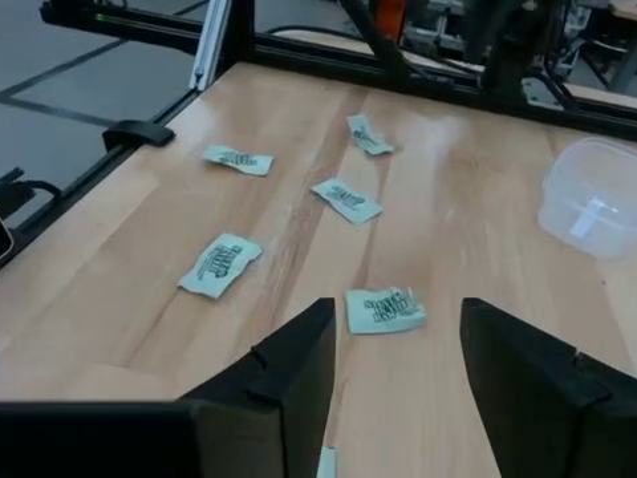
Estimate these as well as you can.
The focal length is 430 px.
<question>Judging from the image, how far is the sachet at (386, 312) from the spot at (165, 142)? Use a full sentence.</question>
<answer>The real-world distance between the sachet at (386, 312) and the spot at (165, 142) is approximately 10.7 inches.</answer>
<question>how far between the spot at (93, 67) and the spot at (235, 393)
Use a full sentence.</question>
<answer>The direct distance between the spot at (93, 67) and the spot at (235, 393) works out to 115.6 inches.</answer>
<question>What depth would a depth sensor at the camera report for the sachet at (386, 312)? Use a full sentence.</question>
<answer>The camera is separated from the sachet at (386, 312) by 11.2 inches.</answer>
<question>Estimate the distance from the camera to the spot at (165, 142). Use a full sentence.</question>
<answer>The picture puts the spot at (165, 142) at a depth of 16.5 inches.</answer>
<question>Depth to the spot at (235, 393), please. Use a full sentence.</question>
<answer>The distance from the camera to the spot at (235, 393) is 2.4 inches.</answer>
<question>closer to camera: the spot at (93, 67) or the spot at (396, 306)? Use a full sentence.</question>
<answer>Comparing the spot at (93, 67) and the spot at (396, 306), the smaller distance from the camera belongs to the spot at (396, 306).</answer>
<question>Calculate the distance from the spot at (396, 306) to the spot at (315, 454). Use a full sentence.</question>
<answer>Going straight from the spot at (396, 306) to the spot at (315, 454) covers 8.3 inches.</answer>
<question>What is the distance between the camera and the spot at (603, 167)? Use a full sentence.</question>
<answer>The distance between the camera and the spot at (603, 167) comes out to 16.2 inches.</answer>
